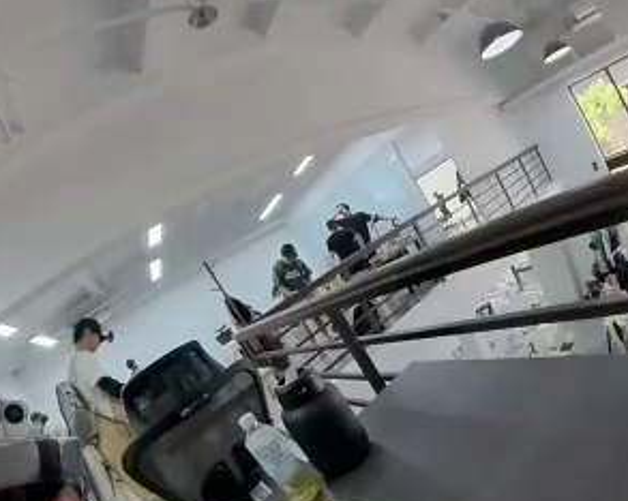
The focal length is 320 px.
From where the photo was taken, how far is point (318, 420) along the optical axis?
0.502 m

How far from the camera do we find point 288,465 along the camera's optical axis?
1.558 feet

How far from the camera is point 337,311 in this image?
1.037m

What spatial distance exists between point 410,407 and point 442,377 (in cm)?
10.2

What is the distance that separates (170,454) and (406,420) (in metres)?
0.634

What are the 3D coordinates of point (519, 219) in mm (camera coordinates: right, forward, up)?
(341, 513, 69)

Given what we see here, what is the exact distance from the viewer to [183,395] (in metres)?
0.734

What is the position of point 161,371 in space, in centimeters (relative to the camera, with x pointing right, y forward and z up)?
(-38.4, 71.9, -28.4)

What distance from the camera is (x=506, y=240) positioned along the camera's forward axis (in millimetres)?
535

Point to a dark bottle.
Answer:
(326,422)

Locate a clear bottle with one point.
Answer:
(277, 454)

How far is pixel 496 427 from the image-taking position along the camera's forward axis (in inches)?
16.30

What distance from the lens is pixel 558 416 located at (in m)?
0.359

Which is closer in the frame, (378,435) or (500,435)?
(500,435)

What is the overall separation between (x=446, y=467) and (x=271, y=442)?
0.967 ft

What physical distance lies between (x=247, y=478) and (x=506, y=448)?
2.760 ft

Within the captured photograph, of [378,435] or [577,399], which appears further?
[378,435]

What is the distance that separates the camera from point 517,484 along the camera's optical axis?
0.296 meters
